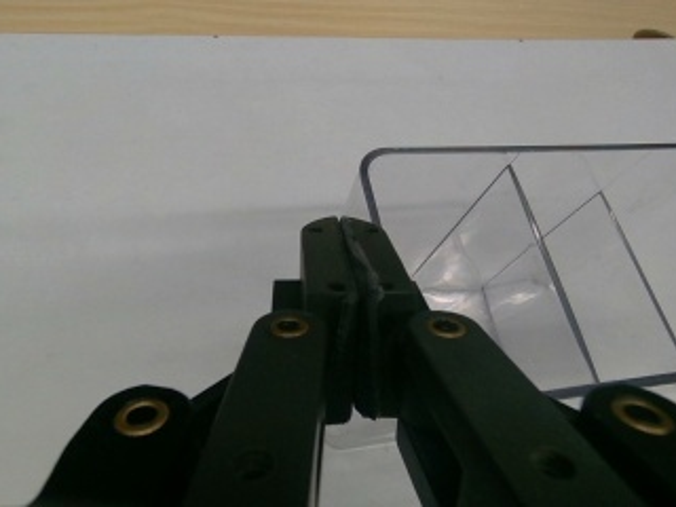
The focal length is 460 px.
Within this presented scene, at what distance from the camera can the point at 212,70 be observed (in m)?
0.24

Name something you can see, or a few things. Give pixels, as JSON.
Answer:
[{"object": "clear box", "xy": [558, 275]}]

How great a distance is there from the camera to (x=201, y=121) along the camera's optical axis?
229mm

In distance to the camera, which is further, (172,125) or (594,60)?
(594,60)

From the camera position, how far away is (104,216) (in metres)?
0.20

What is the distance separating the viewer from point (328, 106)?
25.0 centimetres

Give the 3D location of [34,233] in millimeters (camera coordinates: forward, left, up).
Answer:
(185, 128, 8)

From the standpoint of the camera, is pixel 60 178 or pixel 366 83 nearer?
pixel 60 178

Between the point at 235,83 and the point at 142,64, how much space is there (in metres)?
0.05

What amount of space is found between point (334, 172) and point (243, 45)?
0.321ft

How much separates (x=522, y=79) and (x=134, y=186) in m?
0.24

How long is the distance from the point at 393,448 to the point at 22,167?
201 millimetres

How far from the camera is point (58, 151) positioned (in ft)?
0.67

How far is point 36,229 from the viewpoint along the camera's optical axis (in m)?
0.19

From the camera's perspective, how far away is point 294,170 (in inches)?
8.94

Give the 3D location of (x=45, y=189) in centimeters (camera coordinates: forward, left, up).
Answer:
(19.5, 13.0, 2.9)

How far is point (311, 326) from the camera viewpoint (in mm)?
75

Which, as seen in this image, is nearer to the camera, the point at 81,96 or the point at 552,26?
the point at 81,96
